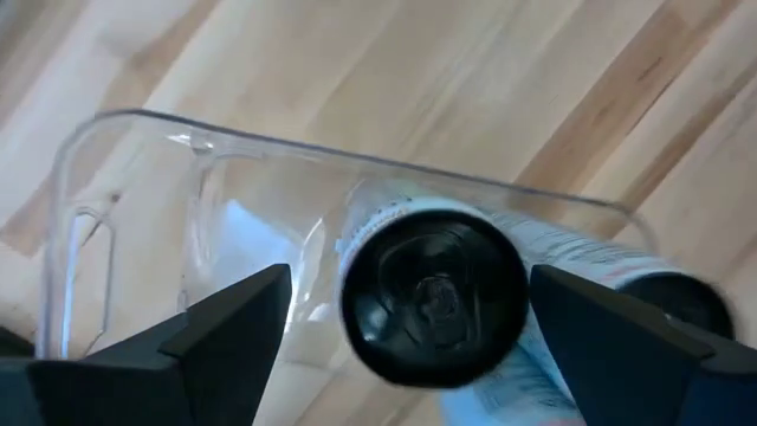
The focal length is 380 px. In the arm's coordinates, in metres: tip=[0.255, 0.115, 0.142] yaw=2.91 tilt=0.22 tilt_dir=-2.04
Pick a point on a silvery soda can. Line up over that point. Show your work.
Silvery soda can: pixel (434, 283)
Going straight down, the gripper lands at: (416, 282)
Offset right in the image ≈ 0.005 m
Offset up in the image ≈ -0.001 m
Image right, in the arm's axes = (cos(yaw), sin(yaw)) = (cos(2.91), sin(2.91)) = (-0.973, 0.230)
Image up, in the arm's axes = (-sin(yaw), cos(yaw)) = (-0.230, -0.973)
Move = offset right * image right + offset up * image up = 0.005 * (-0.973, 0.230) + (-0.001) * (-0.230, -0.973) = (-0.005, 0.002) m
Goal = tip + move = (0.255, 0.115) + (-0.005, 0.002) = (0.250, 0.117) m
Length of the move = sqrt((-0.005)^2 + 0.002^2) = 0.005 m
Already lined up (within 0.02 m)? 0.005 < 0.02, so yes
